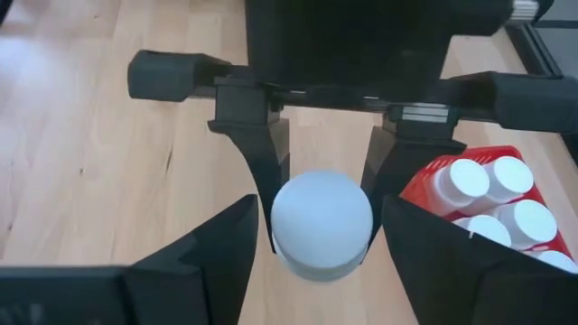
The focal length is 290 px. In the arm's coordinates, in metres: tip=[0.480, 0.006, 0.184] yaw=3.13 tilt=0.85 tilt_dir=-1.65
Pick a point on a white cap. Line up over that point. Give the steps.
White cap: pixel (321, 216)
Where the gripper would land: (316, 211)
Error right in the image ≈ 0.000 m
Error up in the image ≈ -0.003 m
Image right, in the arm's axes = (cos(yaw), sin(yaw)) = (cos(3.13), sin(3.13)) = (-1.000, 0.012)
Image up, in the arm's axes = (-sin(yaw), cos(yaw)) = (-0.012, -1.000)
Move = error right × image right + error up × image up = 0.000 × (-1.000, 0.012) + (-0.003) × (-0.012, -1.000) = (0.000, 0.003) m
Target = tip + move = (0.480, 0.006) + (0.000, 0.003) = (0.480, 0.009) m
Distance to move = √(0.000² + 0.003²) = 0.003 m
Lined up before the move (within 0.02 m)? 0.003 < 0.02, so yes
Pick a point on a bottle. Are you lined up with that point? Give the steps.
Bottle: pixel (508, 171)
Where the gripper would land: (316, 211)
Error right in the image ≈ 0.194 m
Error up in the image ≈ 0.079 m
Image right, in the arm's axes = (cos(yaw), sin(yaw)) = (cos(3.13), sin(3.13)) = (-1.000, 0.012)
Image up, in the arm's axes = (-sin(yaw), cos(yaw)) = (-0.012, -1.000)
Move = error right × image right + error up × image up = 0.194 × (-1.000, 0.012) + 0.079 × (-0.012, -1.000) = (-0.195, -0.077) m
Target = tip + move = (0.480, 0.006) + (-0.195, -0.077) = (0.285, -0.071) m
Distance to move = √((-0.195)² + (-0.077)²) = 0.210 m
Lined up (within 0.02 m)? 0.210 ≥ 0.02, so no
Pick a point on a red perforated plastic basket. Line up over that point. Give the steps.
Red perforated plastic basket: pixel (484, 154)
Where the gripper would land: (316, 211)
Error right in the image ≈ 0.188 m
Error up in the image ≈ 0.104 m
Image right, in the arm's axes = (cos(yaw), sin(yaw)) = (cos(3.13), sin(3.13)) = (-1.000, 0.012)
Image up, in the arm's axes = (-sin(yaw), cos(yaw)) = (-0.012, -1.000)
Move = error right × image right + error up × image up = 0.188 × (-1.000, 0.012) + 0.104 × (-0.012, -1.000) = (-0.189, -0.102) m
Target = tip + move = (0.480, 0.006) + (-0.189, -0.102) = (0.291, -0.096) m
Distance to move = √((-0.189)² + (-0.102)²) = 0.215 m
Lined up before the move (within 0.02 m)? 0.215 ≥ 0.02, so no
